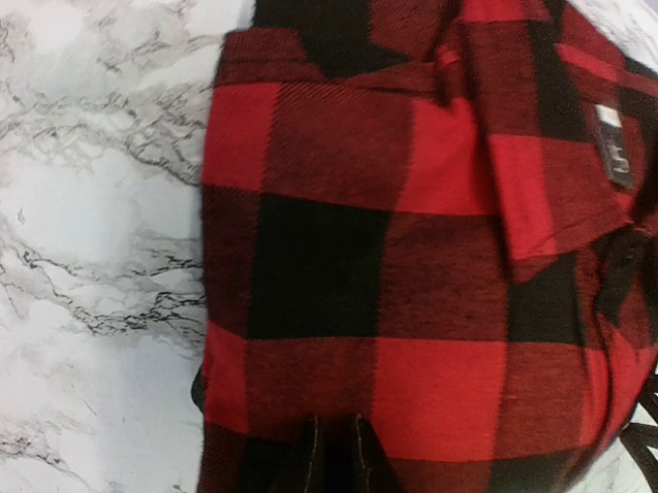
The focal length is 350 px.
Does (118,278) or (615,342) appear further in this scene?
(118,278)

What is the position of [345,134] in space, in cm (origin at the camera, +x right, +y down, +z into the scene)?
(0.5, -3.1, 9.4)

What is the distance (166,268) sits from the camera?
131 mm

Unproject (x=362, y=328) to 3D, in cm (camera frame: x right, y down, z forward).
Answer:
(0.9, 2.2, 9.1)

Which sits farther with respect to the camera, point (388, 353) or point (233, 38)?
point (233, 38)

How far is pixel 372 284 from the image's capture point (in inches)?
3.68

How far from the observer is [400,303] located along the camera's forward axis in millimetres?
92

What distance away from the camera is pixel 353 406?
0.085 m

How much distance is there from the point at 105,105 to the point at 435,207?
142mm

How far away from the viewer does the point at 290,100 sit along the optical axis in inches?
3.78

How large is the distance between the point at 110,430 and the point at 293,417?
0.348 feet

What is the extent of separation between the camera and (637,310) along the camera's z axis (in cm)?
9.9

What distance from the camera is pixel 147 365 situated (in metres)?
0.129

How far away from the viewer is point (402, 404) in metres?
0.085

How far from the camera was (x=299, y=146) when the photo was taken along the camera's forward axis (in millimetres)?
94

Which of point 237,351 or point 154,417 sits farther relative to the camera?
point 154,417

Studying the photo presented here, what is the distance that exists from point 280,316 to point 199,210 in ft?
0.222

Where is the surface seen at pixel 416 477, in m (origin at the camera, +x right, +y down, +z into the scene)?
(0.025, 0.065, 0.081)

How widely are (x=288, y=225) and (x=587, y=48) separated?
0.473 feet

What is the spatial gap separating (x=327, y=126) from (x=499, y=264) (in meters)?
0.063

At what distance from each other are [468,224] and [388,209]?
2.4 centimetres
